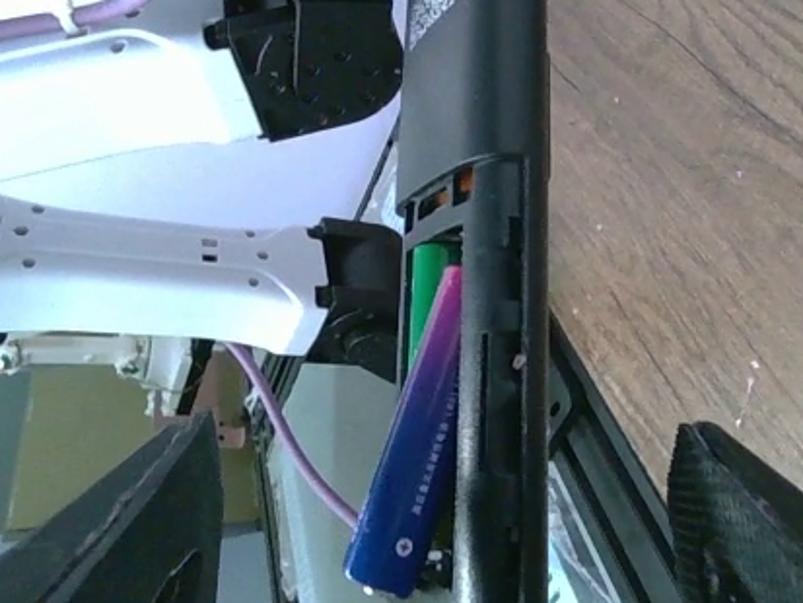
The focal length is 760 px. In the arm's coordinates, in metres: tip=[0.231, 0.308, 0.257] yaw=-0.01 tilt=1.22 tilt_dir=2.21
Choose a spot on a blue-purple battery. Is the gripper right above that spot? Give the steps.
Blue-purple battery: pixel (415, 475)
Where the gripper would land: (475, 466)
Gap right in the picture ≈ -0.006 m
Gap up in the picture ≈ -0.001 m
Picture right, in the arm's axes = (cos(yaw), sin(yaw)) = (cos(-0.01), sin(-0.01)) = (1.000, -0.010)
Picture up, in the arm's axes = (-sin(yaw), cos(yaw)) = (0.010, 1.000)
Move = gap right × picture right + gap up × picture up = -0.006 × (1.000, -0.010) + (-0.001) × (0.010, 1.000) = (-0.006, -0.001) m
Target = tip + move = (0.231, 0.308) + (-0.006, -0.001) = (0.225, 0.307) m
Distance to move = √((-0.006)² + (-0.001)²) = 0.006 m
Lined up (within 0.02 m)? 0.006 < 0.02, so yes
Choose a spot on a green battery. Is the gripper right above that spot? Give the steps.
Green battery: pixel (428, 290)
Where the gripper would land: (475, 466)
Gap right in the picture ≈ -0.012 m
Gap up in the picture ≈ 0.026 m
Picture right, in the arm's axes = (cos(yaw), sin(yaw)) = (cos(-0.01), sin(-0.01)) = (1.000, -0.010)
Picture up, in the arm's axes = (-sin(yaw), cos(yaw)) = (0.010, 1.000)
Move = gap right × picture right + gap up × picture up = -0.012 × (1.000, -0.010) + 0.026 × (0.010, 1.000) = (-0.012, 0.026) m
Target = tip + move = (0.231, 0.308) + (-0.012, 0.026) = (0.219, 0.334) m
Distance to move = √((-0.012)² + 0.026²) = 0.029 m
Lined up (within 0.02 m)? 0.029 ≥ 0.02, so no
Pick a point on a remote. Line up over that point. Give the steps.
Remote: pixel (498, 18)
Where the gripper would land: (475, 466)
Gap right in the picture ≈ 0.011 m
Gap up in the picture ≈ 0.059 m
Picture right, in the arm's axes = (cos(yaw), sin(yaw)) = (cos(-0.01), sin(-0.01)) = (1.000, -0.010)
Picture up, in the arm's axes = (-sin(yaw), cos(yaw)) = (0.010, 1.000)
Move = gap right × picture right + gap up × picture up = 0.011 × (1.000, -0.010) + 0.059 × (0.010, 1.000) = (0.012, 0.059) m
Target = tip + move = (0.231, 0.308) + (0.012, 0.059) = (0.243, 0.367) m
Distance to move = √(0.012² + 0.059²) = 0.060 m
Already lined up (within 0.02 m)? 0.060 ≥ 0.02, so no
